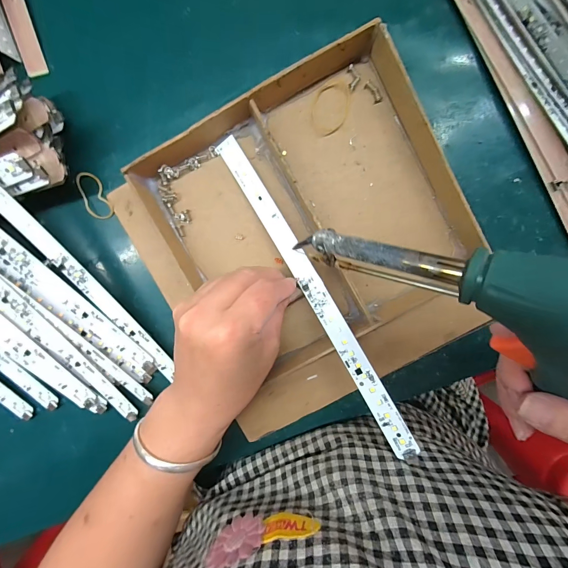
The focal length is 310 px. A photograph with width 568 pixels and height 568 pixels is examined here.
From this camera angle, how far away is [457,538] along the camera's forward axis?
0.564ft

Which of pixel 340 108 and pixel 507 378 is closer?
pixel 507 378

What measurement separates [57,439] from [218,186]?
0.920 ft

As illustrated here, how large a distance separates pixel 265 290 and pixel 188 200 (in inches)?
4.87

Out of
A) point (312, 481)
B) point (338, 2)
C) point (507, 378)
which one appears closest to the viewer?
point (507, 378)

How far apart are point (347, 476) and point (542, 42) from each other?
1.187ft

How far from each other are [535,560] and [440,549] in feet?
0.15

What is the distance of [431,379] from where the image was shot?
27.8 cm

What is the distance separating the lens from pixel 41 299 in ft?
0.84

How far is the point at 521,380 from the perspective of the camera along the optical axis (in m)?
0.18

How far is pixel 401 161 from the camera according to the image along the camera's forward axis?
0.848ft

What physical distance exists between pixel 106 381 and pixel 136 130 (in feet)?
0.73

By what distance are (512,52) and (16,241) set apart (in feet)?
1.36

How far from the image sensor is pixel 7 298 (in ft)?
0.81

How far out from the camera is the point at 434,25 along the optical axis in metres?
0.25

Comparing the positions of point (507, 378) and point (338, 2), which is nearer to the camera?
point (507, 378)

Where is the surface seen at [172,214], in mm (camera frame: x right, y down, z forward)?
(-96, -60, 264)

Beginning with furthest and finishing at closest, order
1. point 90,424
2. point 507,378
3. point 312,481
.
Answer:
point 90,424
point 312,481
point 507,378

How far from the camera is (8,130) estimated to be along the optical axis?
0.21 metres

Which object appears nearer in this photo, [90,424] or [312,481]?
[312,481]

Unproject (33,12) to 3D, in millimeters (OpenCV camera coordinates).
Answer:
(-208, -225, 255)

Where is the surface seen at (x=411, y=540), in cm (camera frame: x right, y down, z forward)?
(7.1, 14.2, 17.0)

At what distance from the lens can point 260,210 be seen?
25.5cm
